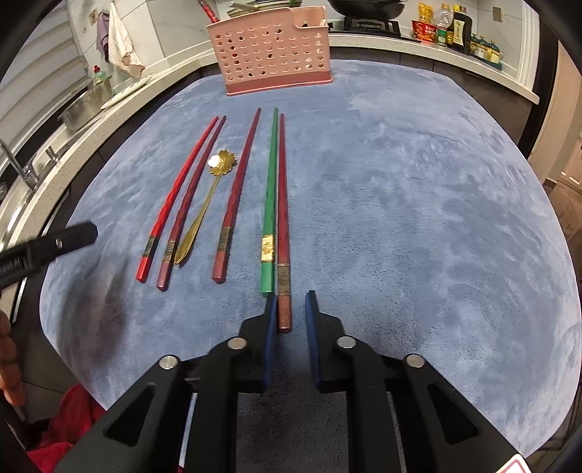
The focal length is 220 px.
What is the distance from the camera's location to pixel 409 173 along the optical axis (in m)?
0.17

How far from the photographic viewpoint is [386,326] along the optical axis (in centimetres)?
10.9

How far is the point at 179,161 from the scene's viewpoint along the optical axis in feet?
0.74

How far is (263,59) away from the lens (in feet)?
0.86

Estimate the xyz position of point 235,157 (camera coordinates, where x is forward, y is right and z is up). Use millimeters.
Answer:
(198, -54, 82)

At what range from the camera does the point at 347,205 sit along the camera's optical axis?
0.16 m

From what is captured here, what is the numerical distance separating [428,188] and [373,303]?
0.11 meters

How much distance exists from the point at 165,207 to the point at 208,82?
17.31 inches

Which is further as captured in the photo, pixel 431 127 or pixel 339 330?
pixel 431 127

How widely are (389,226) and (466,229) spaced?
6.4 centimetres

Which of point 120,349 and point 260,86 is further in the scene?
point 260,86

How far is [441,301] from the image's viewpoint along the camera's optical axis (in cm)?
10.9

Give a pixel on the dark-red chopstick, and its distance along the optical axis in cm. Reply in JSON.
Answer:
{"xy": [283, 226], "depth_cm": 15.3}

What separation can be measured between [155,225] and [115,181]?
6.77 inches

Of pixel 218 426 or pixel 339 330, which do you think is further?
pixel 339 330

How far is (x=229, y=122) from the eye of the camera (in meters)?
0.26

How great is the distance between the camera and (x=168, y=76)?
0.44 meters

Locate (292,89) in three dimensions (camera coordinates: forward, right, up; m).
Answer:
(0.295, 0.000, 0.244)
